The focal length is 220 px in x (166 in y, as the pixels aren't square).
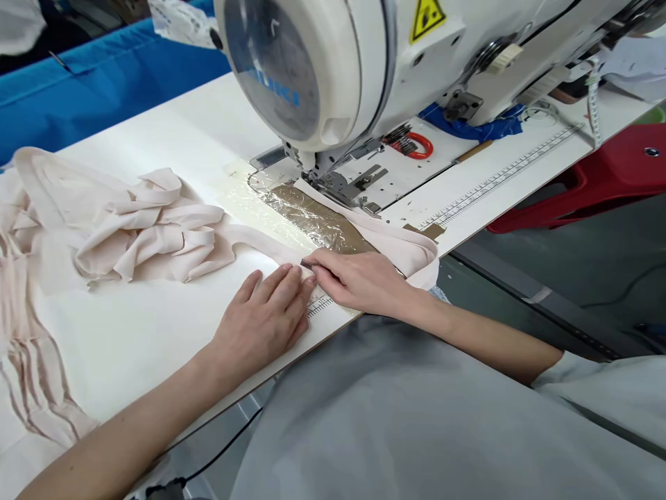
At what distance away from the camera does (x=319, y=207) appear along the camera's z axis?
1.015 ft

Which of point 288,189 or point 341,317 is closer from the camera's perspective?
point 341,317

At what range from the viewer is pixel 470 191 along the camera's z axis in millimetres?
348

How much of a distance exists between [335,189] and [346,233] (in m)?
0.088

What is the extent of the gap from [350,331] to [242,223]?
0.284 m

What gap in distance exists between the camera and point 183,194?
0.288 metres

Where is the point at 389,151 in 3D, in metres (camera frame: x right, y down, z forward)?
(0.080, -0.194, 0.347)

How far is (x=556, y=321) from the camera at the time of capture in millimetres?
1131

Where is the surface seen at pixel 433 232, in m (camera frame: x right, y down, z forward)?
(0.132, -0.032, 0.323)

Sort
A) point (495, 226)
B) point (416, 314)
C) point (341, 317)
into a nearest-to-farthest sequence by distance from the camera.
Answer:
point (416, 314) < point (341, 317) < point (495, 226)

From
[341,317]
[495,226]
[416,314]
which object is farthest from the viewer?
[495,226]

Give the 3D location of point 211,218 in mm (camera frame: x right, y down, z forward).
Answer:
(-159, -54, 266)

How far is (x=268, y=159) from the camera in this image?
1.062ft

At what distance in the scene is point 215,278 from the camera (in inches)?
10.42

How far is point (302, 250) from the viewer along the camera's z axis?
11.48 inches

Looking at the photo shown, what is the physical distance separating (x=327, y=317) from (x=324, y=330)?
0.065ft

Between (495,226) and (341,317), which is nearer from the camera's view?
(341,317)

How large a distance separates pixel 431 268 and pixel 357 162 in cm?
22.3

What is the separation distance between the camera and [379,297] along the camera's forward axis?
0.220 m

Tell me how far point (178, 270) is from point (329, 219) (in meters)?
0.216

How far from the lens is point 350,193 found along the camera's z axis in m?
0.322

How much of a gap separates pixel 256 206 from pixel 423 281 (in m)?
0.253
